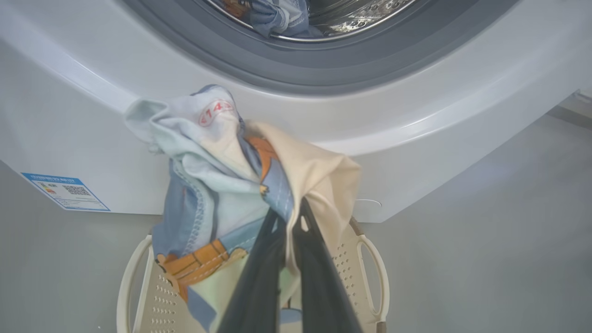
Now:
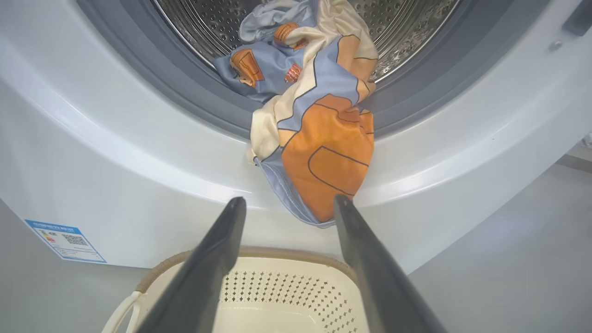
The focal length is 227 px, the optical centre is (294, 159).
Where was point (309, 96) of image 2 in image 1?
moved
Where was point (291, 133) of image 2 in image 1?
moved
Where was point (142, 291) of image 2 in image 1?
[154, 234]
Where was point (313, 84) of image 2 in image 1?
moved
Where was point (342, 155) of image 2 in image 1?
moved
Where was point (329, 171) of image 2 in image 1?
moved
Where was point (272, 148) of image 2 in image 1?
moved
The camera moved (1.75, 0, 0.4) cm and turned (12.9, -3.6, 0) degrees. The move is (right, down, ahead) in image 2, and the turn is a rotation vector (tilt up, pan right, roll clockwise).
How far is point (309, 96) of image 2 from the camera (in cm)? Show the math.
Same point in image 1: it moved, so can't triangulate
Depth: about 19.3 cm
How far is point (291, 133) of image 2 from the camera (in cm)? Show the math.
Same point in image 1: it moved, so can't triangulate
Depth: about 19.3 cm
